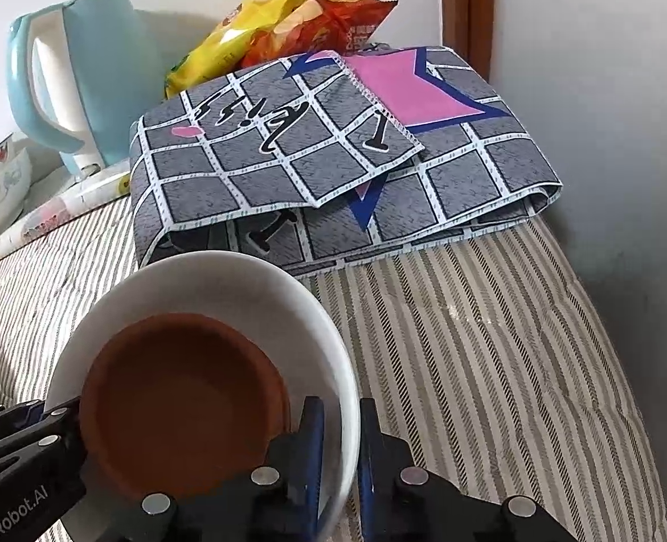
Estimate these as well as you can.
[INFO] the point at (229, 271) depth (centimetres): 12.5
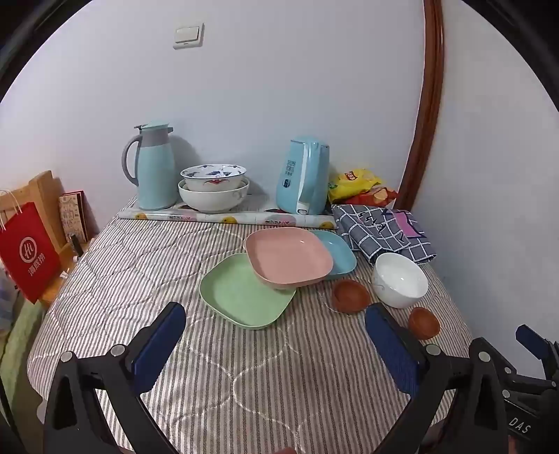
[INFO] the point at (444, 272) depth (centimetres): 54.0
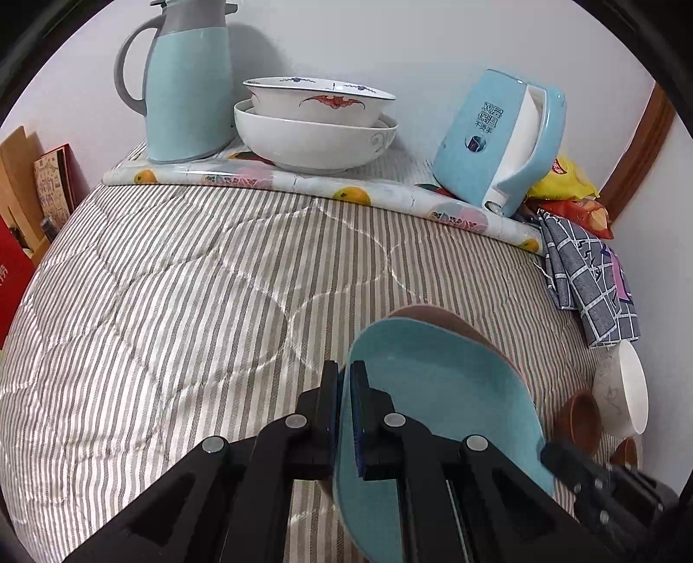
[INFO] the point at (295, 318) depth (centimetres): 18.8
